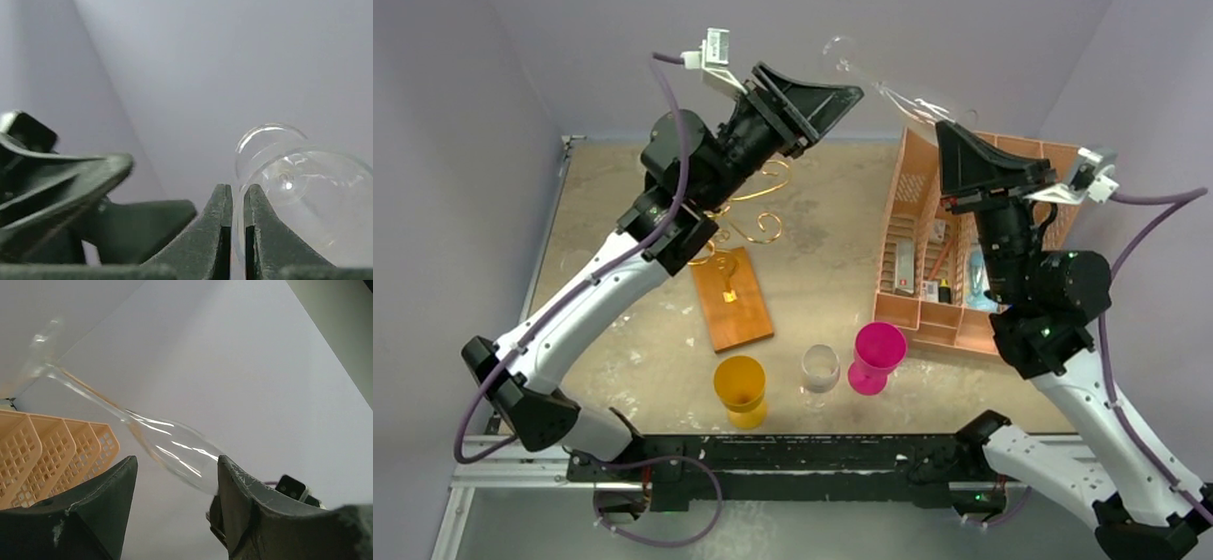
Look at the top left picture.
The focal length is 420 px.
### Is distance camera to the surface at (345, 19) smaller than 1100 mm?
yes

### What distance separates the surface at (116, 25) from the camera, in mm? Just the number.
946

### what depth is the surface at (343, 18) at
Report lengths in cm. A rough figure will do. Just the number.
61

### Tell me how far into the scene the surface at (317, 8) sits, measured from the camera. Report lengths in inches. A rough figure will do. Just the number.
25

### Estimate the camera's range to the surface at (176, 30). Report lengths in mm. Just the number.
838

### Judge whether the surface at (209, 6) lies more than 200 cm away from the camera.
no

